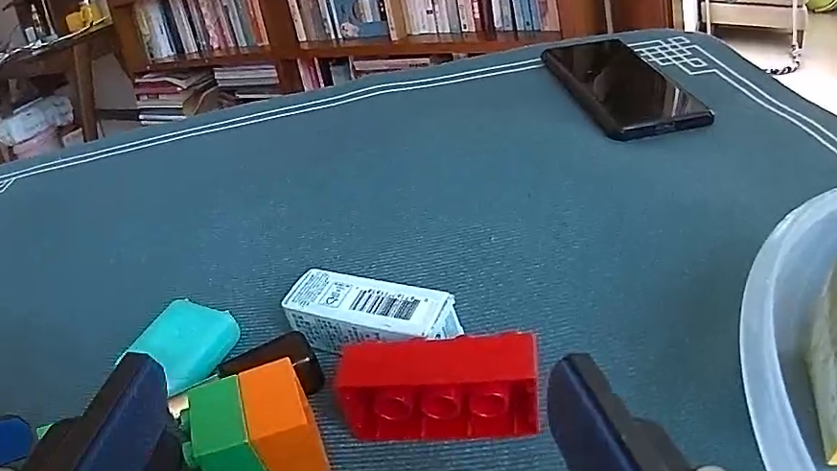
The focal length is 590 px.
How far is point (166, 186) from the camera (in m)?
0.42
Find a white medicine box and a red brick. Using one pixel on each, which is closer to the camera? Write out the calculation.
White medicine box: at (372, 308), depth ≈ 21.6 cm
Red brick: at (444, 389), depth ≈ 17.6 cm
Depths: 17.6 < 21.6
Closer: red brick
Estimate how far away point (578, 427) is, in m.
0.09
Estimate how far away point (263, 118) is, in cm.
50.1
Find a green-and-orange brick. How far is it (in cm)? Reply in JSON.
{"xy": [262, 428], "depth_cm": 17.0}
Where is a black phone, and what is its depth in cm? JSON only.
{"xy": [626, 87], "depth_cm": 37.6}
